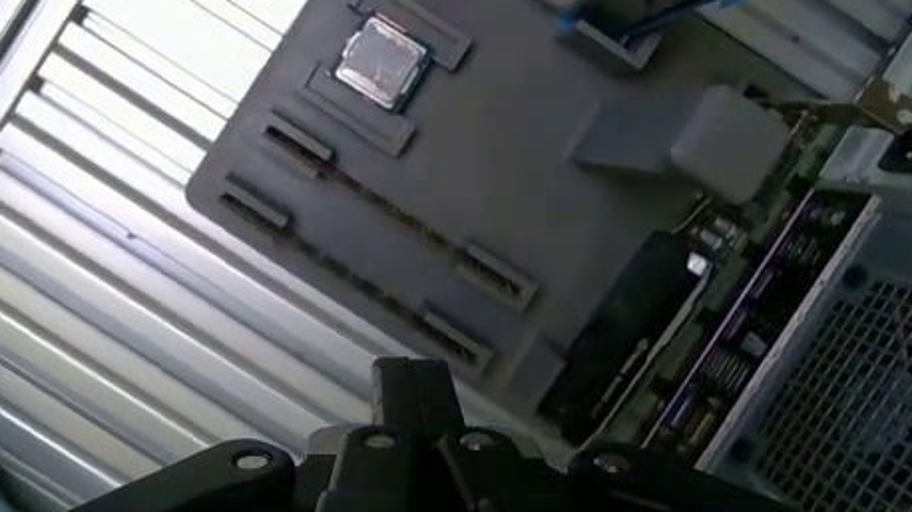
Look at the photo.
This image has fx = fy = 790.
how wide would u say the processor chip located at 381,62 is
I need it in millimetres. 35 millimetres
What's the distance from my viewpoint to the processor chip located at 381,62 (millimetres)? 360 millimetres
